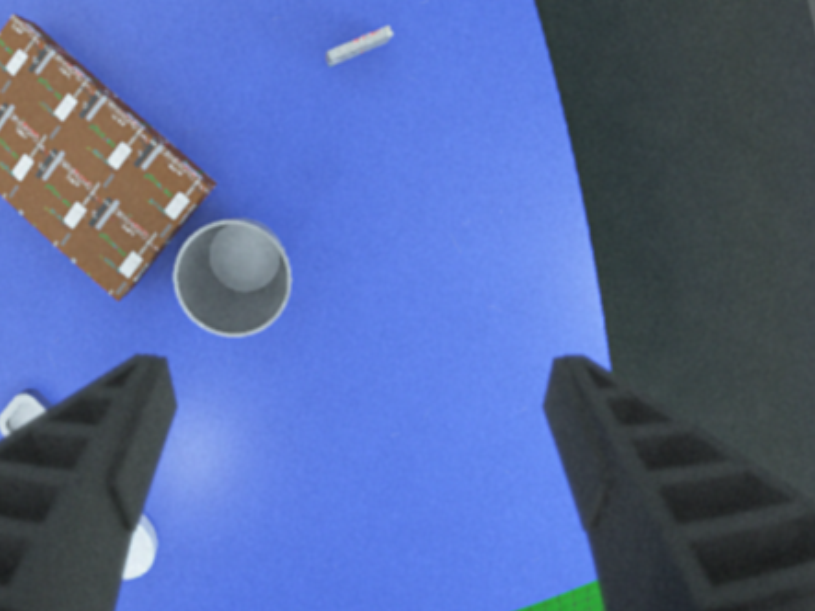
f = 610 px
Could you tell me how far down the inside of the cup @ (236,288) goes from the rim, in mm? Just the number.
86
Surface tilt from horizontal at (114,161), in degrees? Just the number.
0
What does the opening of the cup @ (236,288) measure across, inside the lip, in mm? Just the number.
76
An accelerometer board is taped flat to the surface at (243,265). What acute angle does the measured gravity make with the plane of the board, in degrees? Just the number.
90
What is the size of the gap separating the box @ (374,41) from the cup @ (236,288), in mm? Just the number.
130
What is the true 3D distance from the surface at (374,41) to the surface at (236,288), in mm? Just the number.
223
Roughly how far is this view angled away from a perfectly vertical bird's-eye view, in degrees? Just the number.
18
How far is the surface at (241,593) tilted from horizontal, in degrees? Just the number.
0
